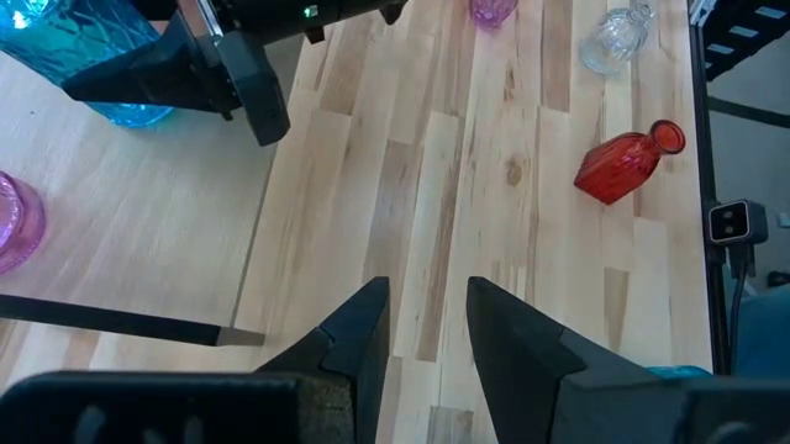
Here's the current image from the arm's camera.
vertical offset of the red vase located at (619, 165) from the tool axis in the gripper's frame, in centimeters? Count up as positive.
-3.0
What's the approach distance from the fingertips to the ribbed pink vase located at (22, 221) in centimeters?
11.5
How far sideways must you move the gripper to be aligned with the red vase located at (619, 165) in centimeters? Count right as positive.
22.8
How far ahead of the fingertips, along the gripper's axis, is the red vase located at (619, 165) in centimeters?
33.0
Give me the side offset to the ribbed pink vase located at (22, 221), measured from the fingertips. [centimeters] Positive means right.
-22.4
